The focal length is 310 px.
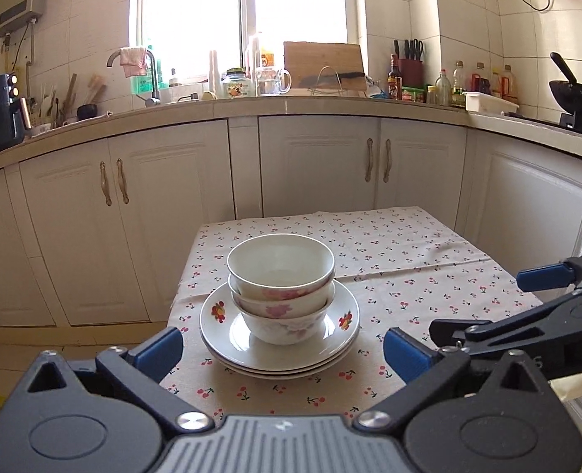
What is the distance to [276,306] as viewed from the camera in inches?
10.85

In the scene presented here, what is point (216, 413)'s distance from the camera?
0.261 metres

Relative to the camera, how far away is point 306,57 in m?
1.191

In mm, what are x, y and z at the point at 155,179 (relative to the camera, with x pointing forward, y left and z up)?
(863, 407, 178)

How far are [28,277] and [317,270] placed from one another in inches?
46.85

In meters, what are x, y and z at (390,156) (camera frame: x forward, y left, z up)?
(0.955, -0.324, 0.266)

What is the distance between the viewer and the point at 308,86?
1199 mm

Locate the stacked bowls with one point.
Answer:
(281, 287)

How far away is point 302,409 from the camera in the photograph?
266 mm

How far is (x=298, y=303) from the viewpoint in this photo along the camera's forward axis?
27.8 cm

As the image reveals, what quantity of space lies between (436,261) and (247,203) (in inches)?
23.87

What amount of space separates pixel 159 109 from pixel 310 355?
749 mm

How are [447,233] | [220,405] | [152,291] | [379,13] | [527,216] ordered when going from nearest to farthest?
[220,405]
[447,233]
[527,216]
[152,291]
[379,13]

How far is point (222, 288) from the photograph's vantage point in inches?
15.13

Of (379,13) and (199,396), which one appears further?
(379,13)

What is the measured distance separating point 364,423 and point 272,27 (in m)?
1.588

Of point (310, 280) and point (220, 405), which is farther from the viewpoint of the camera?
point (310, 280)

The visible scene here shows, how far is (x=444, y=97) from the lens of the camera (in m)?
1.119
